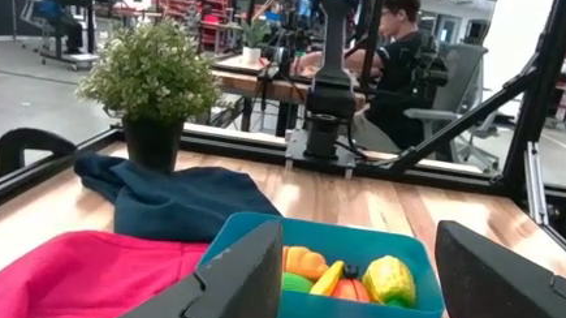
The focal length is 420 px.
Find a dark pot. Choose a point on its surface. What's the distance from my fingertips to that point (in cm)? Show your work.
Where the fingertips would meet: at (368, 243), depth ~ 11.0 cm
Dark pot: at (151, 137), depth ~ 60.7 cm
Forward = object depth - fingertip depth = 60.7 - 11.0 = 49.7 cm
Right of the fingertips ~ -26.7 cm
Down from the fingertips ~ -6.5 cm
Straight-line distance = sqrt(forward**2 + right**2 + down**2) = sqrt(49.7**2 + (-26.7)**2 + (-6.5)**2) = 56.8 cm
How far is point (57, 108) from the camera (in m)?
3.775
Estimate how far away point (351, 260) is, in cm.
41.4
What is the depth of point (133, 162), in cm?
63.1
